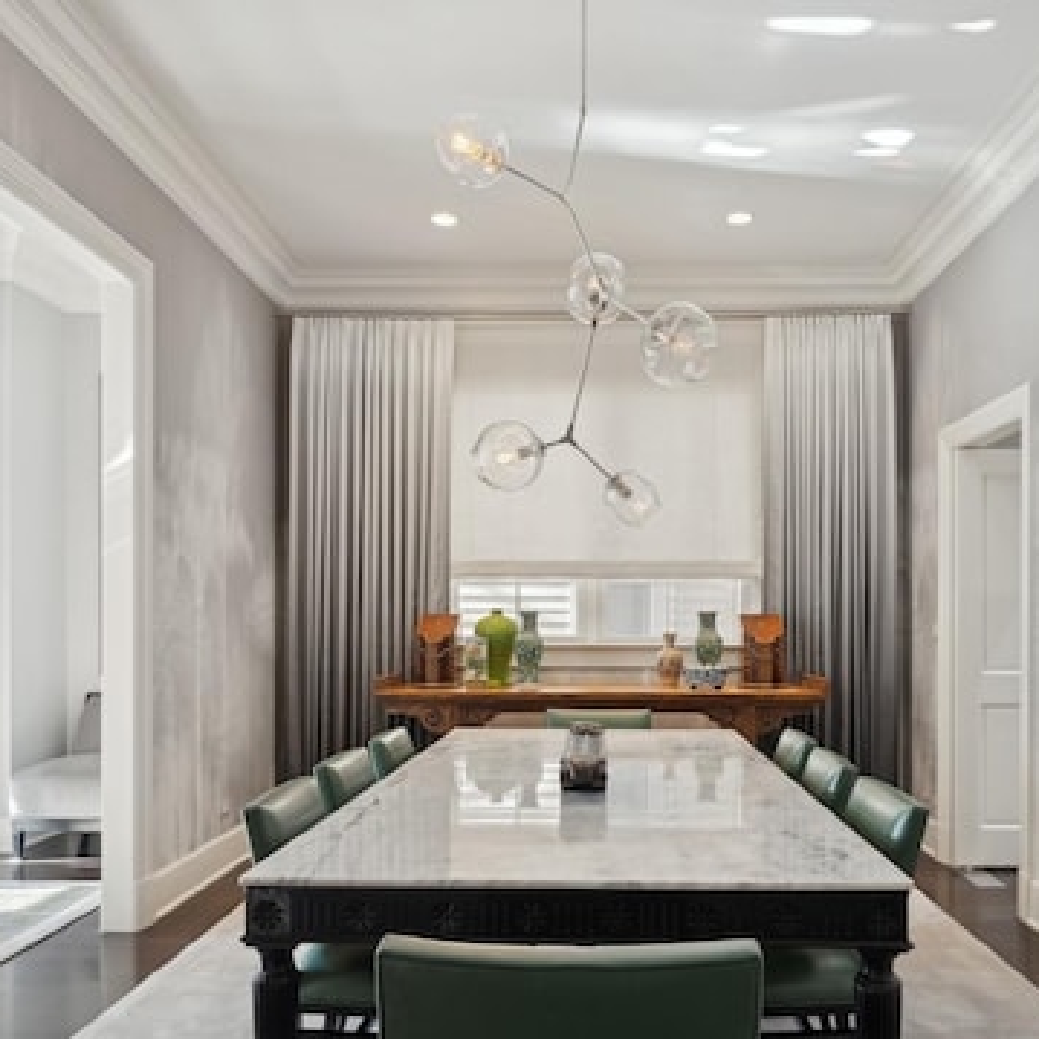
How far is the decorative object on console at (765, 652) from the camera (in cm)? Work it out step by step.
Endpoints: (762, 612), (762, 684)
Real size: about 36.0 cm
Size in pixels = 684 - 612 = 72 px
Focal length: about 1120 px
Distance = focal length * real size / size in pixels = 1120 * 36.0 / 72 = 560.0 cm
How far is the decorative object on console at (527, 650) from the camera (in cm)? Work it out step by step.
Endpoints: (530, 609), (528, 683)
Real size: about 37.4 cm
Size in pixels = sqrt((530 - 528)^2 + (683 - 609)^2) = 74 px
Distance = focal length * real size / size in pixels = 1120 * 37.4 / 74 = 566.1 cm
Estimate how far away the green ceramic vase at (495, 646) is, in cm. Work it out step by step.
Endpoints: (501, 609), (490, 684)
Real size: about 37.5 cm
Size in pixels = sqrt((501 - 490)^2 + (684 - 609)^2) = 76 px
Distance = focal length * real size / size in pixels = 1120 * 37.5 / 76 = 552.6 cm
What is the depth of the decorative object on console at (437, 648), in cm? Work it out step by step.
Endpoints: (437, 612), (438, 684)
Real size: about 35.8 cm
Size in pixels = sqrt((438 - 437)^2 + (684 - 612)^2) = 72 px
Distance = focal length * real size / size in pixels = 1120 * 35.8 / 72 = 556.9 cm
